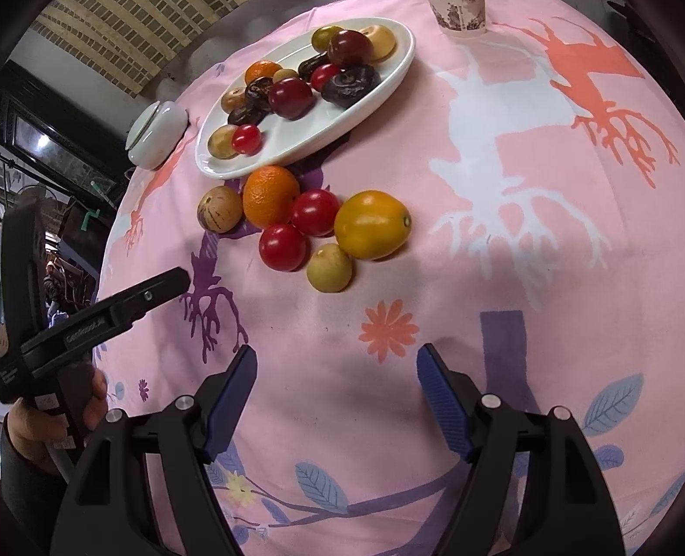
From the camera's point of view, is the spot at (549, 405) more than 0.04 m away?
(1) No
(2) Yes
2
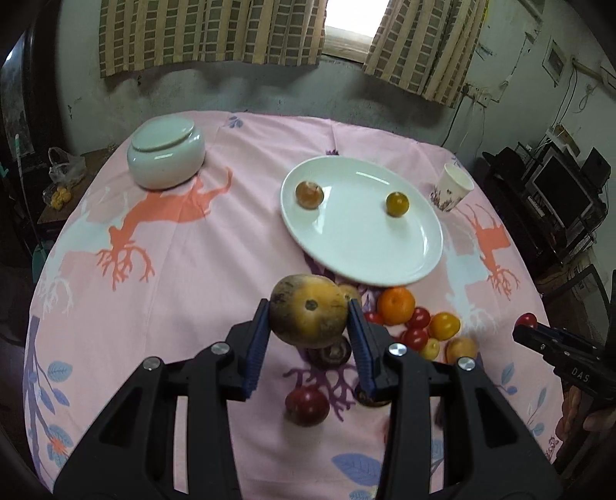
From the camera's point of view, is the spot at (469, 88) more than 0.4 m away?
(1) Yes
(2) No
1
